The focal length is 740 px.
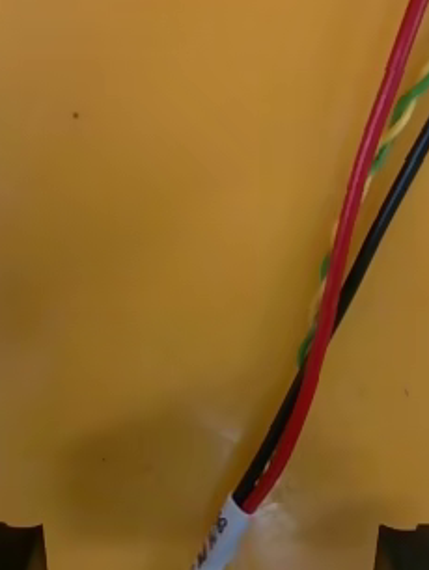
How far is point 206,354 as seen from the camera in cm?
10.5

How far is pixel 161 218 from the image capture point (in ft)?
0.313

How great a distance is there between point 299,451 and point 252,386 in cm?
1.3

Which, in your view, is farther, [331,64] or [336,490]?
[336,490]

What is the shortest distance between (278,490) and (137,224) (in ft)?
0.158

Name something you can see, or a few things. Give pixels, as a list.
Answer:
- cable [362, 267]

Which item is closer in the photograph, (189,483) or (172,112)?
(172,112)

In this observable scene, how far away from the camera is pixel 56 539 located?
0.124m

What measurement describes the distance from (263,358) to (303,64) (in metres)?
0.042

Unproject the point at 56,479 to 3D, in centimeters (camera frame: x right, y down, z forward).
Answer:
(-2.4, 3.0, 11.8)

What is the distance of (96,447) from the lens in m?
0.114

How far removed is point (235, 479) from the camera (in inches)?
4.56

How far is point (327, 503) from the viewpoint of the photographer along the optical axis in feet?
0.385

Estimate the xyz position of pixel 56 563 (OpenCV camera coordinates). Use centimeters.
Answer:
(-2.6, 4.5, 12.6)

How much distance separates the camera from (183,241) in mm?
97

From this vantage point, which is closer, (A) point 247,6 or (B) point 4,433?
(A) point 247,6

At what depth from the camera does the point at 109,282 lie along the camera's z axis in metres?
0.100
